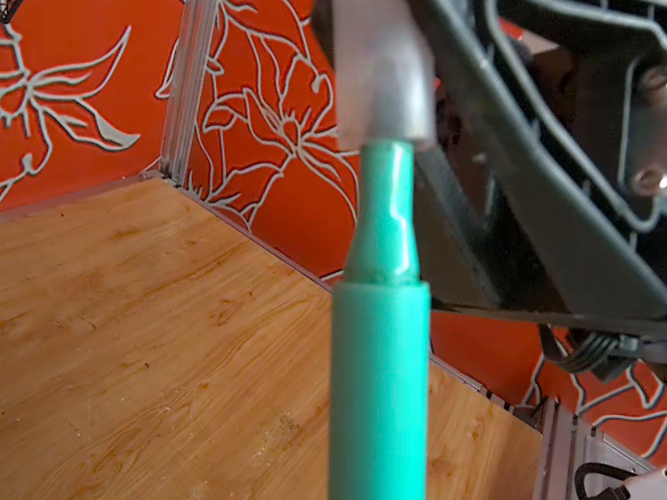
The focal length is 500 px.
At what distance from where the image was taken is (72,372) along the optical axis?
20.07 inches

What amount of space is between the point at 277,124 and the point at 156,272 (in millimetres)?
298

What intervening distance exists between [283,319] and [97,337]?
225mm

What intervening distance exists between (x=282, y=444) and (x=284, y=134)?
46.6cm

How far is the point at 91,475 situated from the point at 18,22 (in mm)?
475

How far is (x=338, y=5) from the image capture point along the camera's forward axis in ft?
0.25

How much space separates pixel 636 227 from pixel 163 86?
84.5 centimetres

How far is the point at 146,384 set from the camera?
1.727 ft

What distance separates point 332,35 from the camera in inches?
3.13

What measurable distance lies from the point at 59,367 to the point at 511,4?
541mm

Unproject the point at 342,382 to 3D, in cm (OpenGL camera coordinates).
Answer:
(0.2, -1.7, -6.9)

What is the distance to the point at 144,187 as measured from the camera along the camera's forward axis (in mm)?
815

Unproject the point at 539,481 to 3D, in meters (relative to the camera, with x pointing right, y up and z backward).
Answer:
(0.255, -0.266, -0.590)

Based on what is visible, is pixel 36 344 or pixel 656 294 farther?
pixel 36 344

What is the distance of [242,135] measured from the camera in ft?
2.79

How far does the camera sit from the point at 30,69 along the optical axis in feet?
2.08

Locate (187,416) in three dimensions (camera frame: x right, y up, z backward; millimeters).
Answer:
(-146, -159, -512)

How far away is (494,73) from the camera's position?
0.242 feet

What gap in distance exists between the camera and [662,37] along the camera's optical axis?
0.10 metres

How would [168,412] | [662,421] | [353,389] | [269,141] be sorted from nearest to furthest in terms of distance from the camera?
[353,389] < [168,412] < [662,421] < [269,141]

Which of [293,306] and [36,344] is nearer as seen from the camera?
[36,344]

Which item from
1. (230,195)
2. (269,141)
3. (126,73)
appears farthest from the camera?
(230,195)

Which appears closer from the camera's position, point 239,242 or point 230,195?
point 239,242
